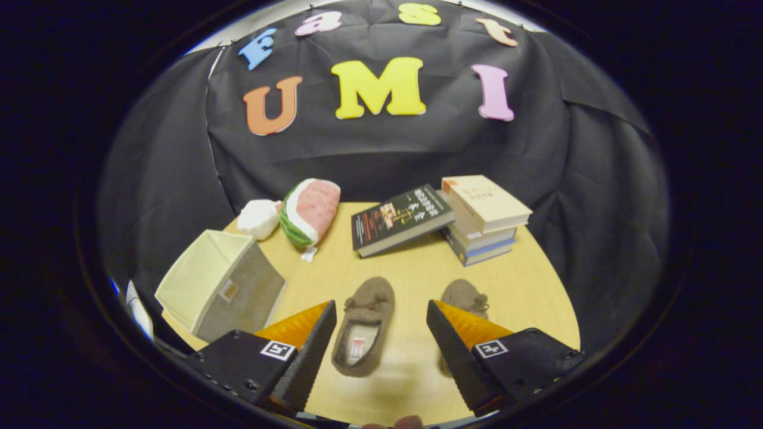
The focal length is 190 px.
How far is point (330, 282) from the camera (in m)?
0.422
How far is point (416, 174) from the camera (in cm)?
76.4
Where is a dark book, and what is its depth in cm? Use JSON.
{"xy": [412, 215], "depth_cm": 49.5}
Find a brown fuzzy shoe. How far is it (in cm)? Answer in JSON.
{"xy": [369, 307], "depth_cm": 28.9}
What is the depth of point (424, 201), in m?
0.519
